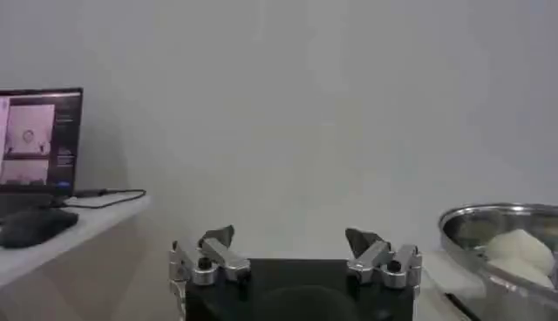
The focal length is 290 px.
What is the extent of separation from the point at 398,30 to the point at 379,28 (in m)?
0.040

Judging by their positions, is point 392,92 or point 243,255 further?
point 243,255

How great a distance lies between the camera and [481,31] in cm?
58.2

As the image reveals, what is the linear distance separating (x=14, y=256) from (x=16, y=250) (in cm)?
2.2

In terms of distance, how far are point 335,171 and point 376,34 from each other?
31.7 centimetres

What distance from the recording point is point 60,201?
2.005 feet

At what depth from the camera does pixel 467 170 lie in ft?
2.094

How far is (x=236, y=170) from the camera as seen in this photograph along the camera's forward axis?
2.429 ft

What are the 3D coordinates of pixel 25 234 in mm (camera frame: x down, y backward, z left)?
(107, -418, 368)

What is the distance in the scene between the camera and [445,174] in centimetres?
64.9

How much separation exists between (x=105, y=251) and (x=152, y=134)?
0.407 metres

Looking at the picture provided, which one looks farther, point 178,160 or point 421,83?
point 178,160

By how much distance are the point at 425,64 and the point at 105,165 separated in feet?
2.808

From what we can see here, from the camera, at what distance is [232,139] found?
2.385ft

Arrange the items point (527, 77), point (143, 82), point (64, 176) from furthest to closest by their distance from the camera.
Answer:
1. point (143, 82)
2. point (64, 176)
3. point (527, 77)

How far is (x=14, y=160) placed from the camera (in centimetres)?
68.8

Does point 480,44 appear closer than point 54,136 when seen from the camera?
Yes

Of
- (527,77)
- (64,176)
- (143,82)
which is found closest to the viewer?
(527,77)

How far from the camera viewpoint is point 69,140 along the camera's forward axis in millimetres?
662

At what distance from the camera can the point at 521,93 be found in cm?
58.9

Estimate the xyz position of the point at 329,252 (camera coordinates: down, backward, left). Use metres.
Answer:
(0.234, -0.734, -0.133)

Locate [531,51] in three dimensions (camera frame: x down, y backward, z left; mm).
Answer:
(-217, -571, -507)

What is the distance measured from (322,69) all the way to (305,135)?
6.16 inches
